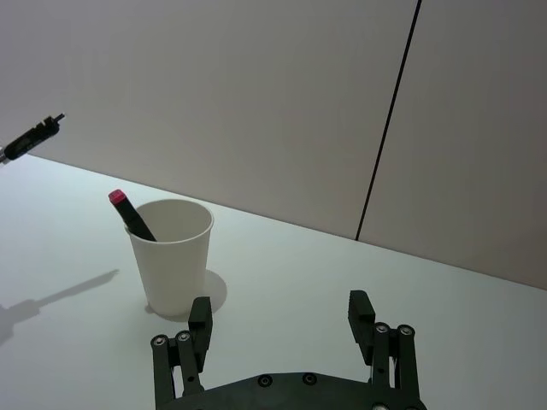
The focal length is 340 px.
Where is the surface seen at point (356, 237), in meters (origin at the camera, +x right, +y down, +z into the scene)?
(0.140, 0.052, 0.553)

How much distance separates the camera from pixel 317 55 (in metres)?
0.442

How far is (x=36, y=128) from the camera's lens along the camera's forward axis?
29.9 cm

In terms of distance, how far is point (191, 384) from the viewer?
0.118 m

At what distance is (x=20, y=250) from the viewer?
0.456 m

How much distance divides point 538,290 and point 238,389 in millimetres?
559

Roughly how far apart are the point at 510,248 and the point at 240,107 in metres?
0.442

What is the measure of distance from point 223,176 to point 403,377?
48.9 cm

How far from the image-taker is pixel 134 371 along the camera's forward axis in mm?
329

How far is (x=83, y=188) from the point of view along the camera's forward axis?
0.603 meters

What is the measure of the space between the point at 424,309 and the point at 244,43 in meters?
0.432

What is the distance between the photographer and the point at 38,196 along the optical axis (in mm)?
567

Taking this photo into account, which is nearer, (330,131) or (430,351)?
(430,351)

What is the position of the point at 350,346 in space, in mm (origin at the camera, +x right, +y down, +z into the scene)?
(89, 159, 378)

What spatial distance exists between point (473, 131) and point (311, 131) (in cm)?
21.0

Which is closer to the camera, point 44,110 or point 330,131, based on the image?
point 330,131

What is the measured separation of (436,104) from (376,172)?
0.119m

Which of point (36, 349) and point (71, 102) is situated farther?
point (71, 102)

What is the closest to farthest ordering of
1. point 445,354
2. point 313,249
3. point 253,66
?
point 445,354 → point 253,66 → point 313,249

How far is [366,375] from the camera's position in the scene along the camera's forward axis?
1.147 feet

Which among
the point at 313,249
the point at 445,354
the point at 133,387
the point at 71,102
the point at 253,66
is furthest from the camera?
the point at 71,102

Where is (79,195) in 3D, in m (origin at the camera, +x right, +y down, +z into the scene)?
(-0.335, -0.018, 0.584)

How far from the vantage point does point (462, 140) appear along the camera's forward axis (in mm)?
431
